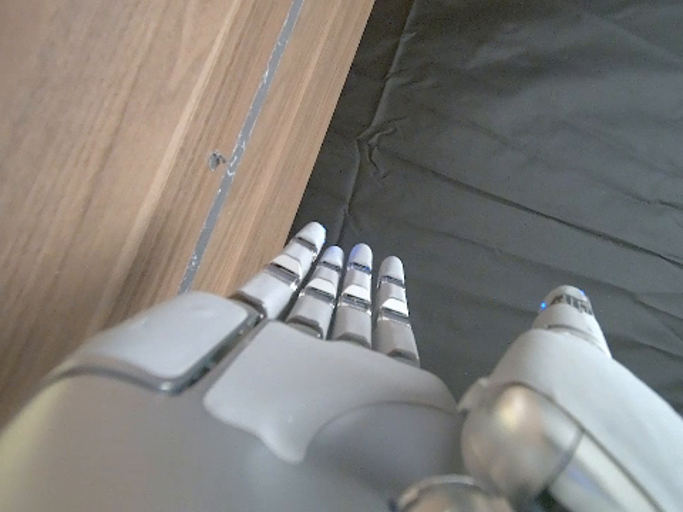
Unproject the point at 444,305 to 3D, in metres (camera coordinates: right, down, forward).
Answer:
(0.184, 0.080, 0.535)

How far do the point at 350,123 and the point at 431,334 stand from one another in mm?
373

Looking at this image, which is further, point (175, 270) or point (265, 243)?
point (265, 243)

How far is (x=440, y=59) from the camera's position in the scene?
0.576 meters

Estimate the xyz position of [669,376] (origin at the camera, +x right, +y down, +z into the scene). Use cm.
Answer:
(61.7, 20.9, 51.5)

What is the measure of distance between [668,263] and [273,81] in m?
0.736

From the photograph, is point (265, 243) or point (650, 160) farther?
point (650, 160)

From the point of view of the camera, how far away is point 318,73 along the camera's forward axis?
1.392 ft

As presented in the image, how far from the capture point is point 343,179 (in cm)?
56.0

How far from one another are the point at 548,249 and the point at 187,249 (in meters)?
0.570

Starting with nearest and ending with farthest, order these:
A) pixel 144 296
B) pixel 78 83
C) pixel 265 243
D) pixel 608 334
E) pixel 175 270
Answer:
pixel 78 83, pixel 144 296, pixel 175 270, pixel 265 243, pixel 608 334

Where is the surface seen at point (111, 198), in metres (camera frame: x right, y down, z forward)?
(-0.118, -0.027, 0.183)

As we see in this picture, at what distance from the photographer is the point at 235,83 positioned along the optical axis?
25.5cm

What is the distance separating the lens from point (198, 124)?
9.06 inches

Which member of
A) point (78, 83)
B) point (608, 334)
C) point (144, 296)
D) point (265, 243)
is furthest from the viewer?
point (608, 334)

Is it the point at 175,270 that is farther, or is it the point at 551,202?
the point at 551,202

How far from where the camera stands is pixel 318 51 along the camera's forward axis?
40.0cm

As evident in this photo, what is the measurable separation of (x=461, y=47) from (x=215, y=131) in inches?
20.93

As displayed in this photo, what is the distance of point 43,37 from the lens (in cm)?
13.1

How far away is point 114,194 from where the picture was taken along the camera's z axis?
183 millimetres

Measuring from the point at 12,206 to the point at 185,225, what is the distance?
0.116 meters

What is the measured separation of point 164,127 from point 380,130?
428 mm

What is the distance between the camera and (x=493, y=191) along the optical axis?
0.552m
